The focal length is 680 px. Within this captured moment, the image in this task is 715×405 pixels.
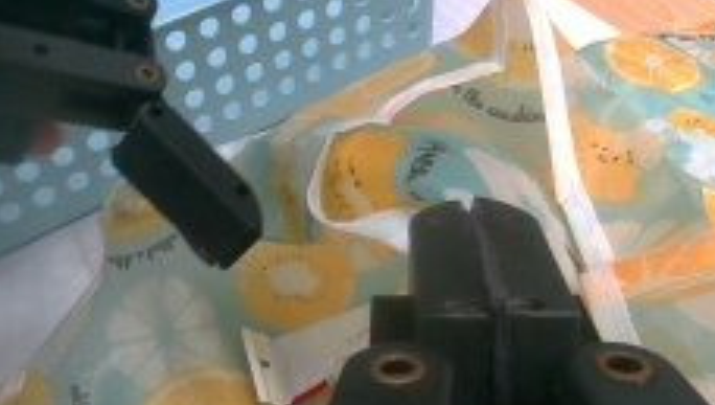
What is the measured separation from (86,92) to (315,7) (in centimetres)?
16.6

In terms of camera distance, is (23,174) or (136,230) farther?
(23,174)

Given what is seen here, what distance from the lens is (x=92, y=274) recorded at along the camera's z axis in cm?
29.6

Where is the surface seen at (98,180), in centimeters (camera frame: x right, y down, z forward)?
(-11.3, -0.9, 30.7)

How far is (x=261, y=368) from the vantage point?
0.808 ft

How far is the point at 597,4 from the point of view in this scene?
43.0 cm

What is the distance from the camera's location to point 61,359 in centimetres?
26.6

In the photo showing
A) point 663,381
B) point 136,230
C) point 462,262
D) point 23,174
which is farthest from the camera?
point 23,174

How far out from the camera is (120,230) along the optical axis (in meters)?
0.24

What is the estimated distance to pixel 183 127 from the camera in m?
0.16

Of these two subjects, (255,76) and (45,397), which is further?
(255,76)

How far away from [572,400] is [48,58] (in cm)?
13.2

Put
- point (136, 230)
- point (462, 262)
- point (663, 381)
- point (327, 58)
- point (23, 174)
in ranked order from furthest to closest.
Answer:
point (327, 58) > point (23, 174) > point (136, 230) > point (462, 262) > point (663, 381)

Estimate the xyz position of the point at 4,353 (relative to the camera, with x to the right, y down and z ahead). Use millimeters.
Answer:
(-137, 59, 275)

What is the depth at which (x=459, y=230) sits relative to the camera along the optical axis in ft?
0.35

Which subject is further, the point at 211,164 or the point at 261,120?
the point at 261,120

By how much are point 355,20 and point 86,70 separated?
0.625 feet

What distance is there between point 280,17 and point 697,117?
20.0 centimetres

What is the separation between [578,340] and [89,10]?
0.460 ft

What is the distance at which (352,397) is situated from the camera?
6.7 cm

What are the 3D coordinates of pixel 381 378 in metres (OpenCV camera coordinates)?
(0.003, 0.018, 0.070)

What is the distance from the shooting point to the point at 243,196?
0.542 feet

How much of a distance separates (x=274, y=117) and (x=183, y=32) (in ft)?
0.23
